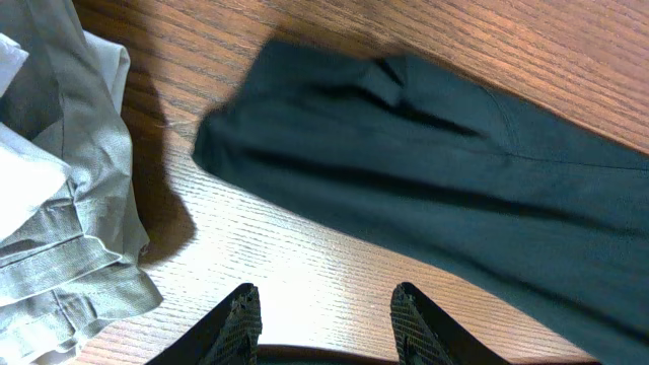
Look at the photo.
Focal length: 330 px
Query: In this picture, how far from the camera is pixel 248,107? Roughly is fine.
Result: 20 cm
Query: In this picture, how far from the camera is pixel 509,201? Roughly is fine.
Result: 24 cm
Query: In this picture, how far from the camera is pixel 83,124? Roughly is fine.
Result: 15 cm
